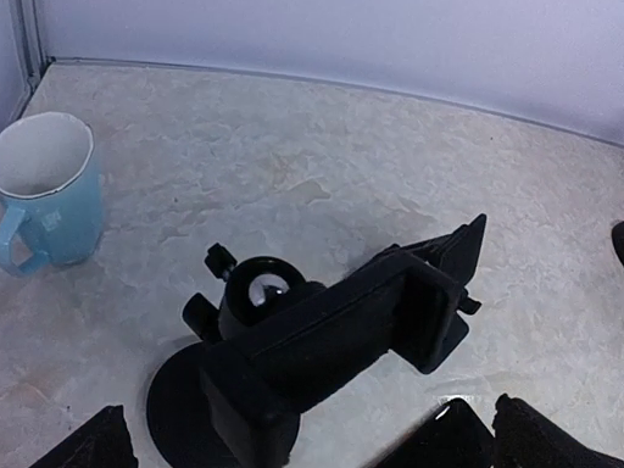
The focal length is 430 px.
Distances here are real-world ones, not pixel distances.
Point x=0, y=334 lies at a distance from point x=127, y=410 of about 12.4 centimetres.
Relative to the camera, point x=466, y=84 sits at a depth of 62.2 centimetres.
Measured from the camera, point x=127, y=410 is 27.9 centimetres away.
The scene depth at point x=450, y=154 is 53.8 centimetres.
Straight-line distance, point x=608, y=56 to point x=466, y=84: 28.2 centimetres.
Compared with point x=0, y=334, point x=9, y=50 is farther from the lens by 13.1 centimetres.
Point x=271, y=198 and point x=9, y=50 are 38.7 centimetres apart.
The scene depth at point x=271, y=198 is 42.4 centimetres.
